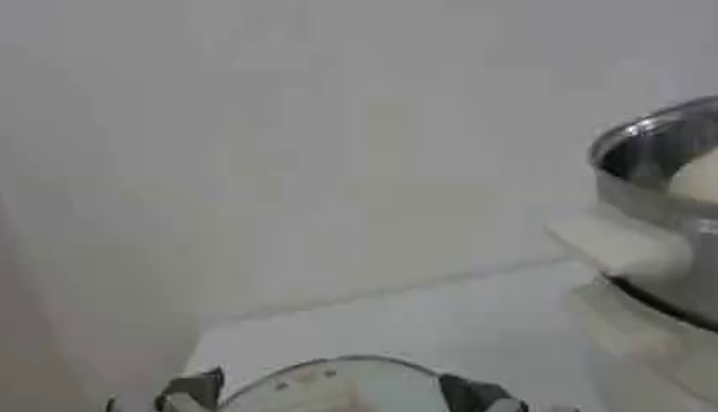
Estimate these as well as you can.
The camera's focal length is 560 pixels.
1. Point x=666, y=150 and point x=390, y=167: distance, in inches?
roughly 12.2in
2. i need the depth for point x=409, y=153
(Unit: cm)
roughly 69.8cm
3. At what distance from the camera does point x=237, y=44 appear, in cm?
roughly 64.7cm
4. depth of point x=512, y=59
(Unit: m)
roughly 0.669m
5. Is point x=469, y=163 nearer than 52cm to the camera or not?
no
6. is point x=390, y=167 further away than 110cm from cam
no
